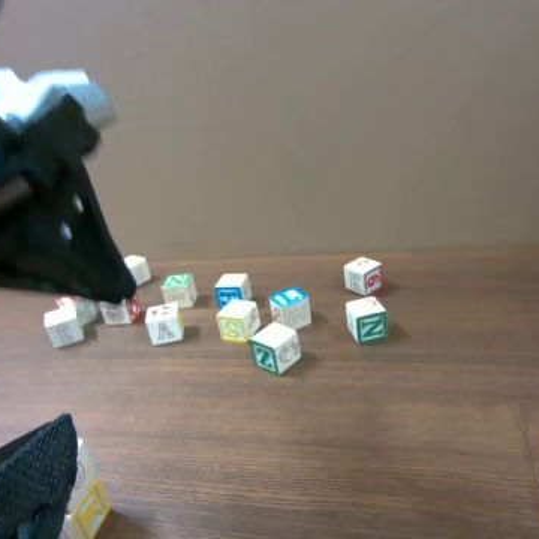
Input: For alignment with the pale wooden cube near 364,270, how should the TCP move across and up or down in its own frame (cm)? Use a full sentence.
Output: To center the pale wooden cube near 364,270 on the tool axis, the gripper moves 5.4 cm right and 14.7 cm down.
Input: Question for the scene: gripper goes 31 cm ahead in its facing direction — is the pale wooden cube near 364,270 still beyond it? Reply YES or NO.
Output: YES.
